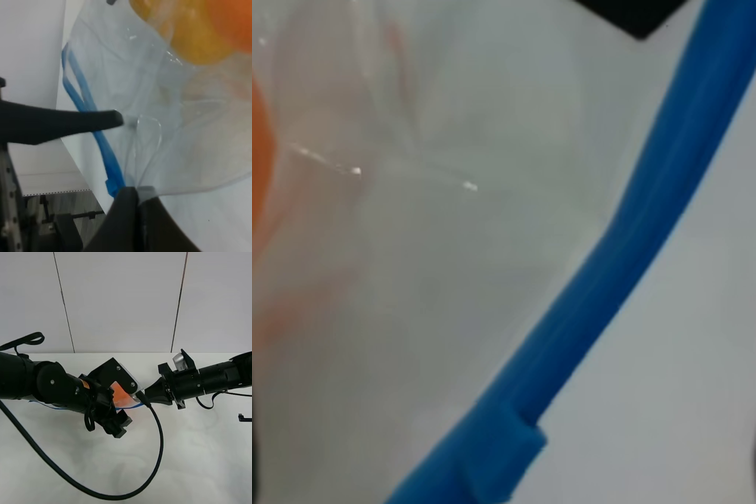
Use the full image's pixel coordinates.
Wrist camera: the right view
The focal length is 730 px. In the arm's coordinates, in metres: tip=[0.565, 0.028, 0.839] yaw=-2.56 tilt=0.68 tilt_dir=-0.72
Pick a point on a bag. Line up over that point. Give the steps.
Bag: pixel (449, 132)
Spot straight below the gripper: (558, 389)
Gap right in the picture: about -0.032 m
Gap up in the picture: about 0.079 m
Picture right, in the arm's axes = (cos(yaw), sin(yaw)) = (cos(-2.56), sin(-2.56)) = (-0.836, -0.549)
Picture up, in the arm's axes = (-sin(yaw), cos(yaw)) = (0.549, -0.836)
Move = gap right * picture right + gap up * picture up = -0.032 * (-0.836, -0.549) + 0.079 * (0.549, -0.836) = (0.070, -0.048) m
Goal = tip + move = (0.565, 0.028) + (0.070, -0.048) = (0.635, -0.020) m
Distance to move = sqrt(0.070^2 + (-0.048)^2) = 0.085 m
Already lined up (within 0.02 m)? 0.085 >= 0.02, so no
